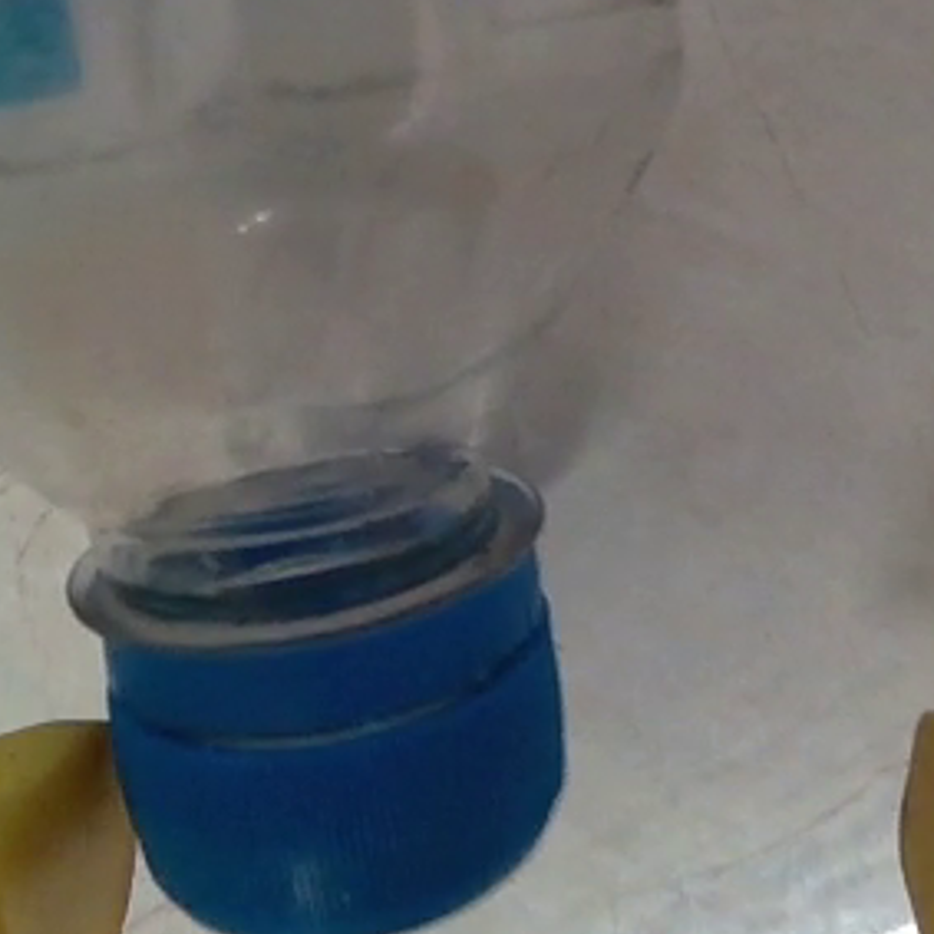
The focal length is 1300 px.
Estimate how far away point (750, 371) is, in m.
0.105
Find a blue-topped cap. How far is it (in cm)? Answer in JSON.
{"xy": [328, 641], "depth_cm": 7.5}
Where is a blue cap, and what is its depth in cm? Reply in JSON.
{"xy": [328, 790], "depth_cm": 7.6}
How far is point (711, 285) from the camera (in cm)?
10.5
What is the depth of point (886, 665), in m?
0.108
